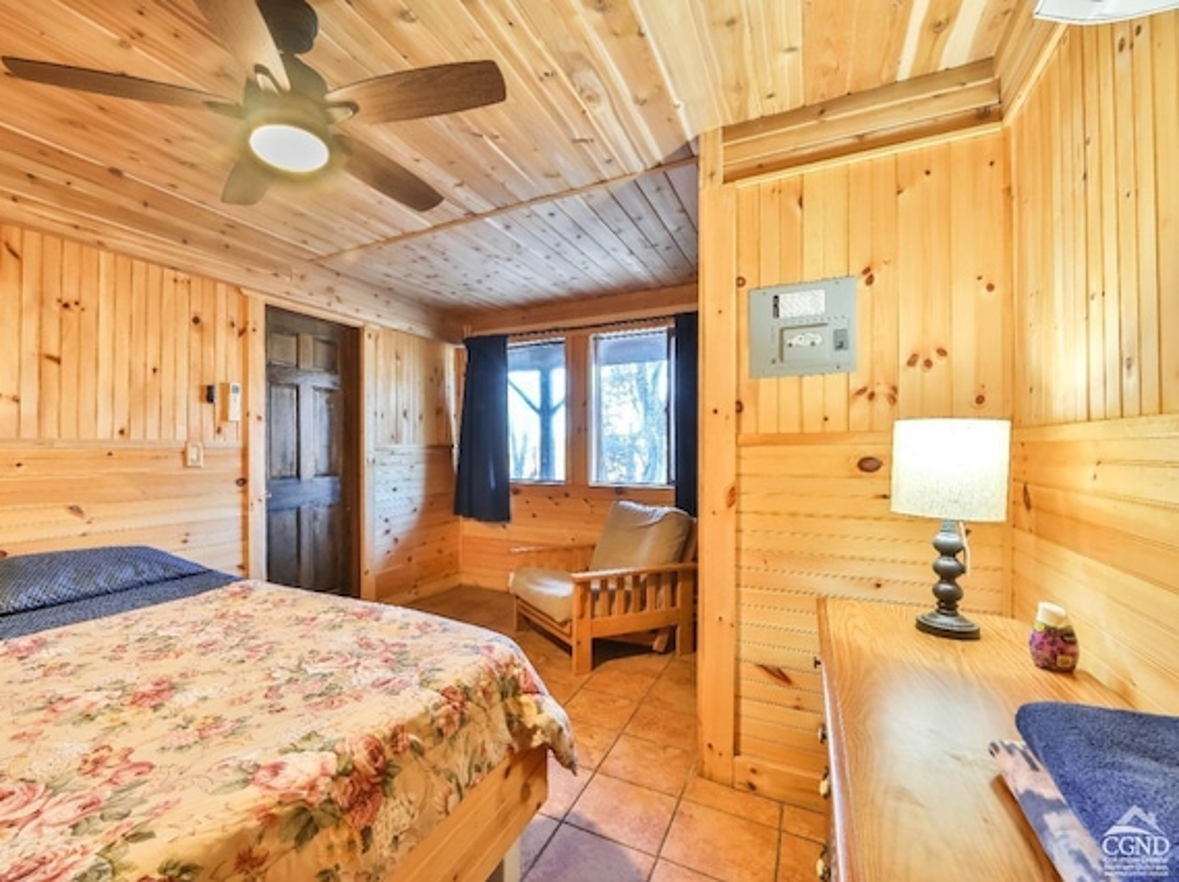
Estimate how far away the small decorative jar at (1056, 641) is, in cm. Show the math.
Opposite edges: (1053, 603), (1053, 672)
Actual span ≈ 13.7 cm
Apparent span = 672 − 603 = 69 px
Focal length ≈ 530 px
Distance = focal length × actual span ÷ apparent span = 530 × 13.7 ÷ 69 = 105.2 cm
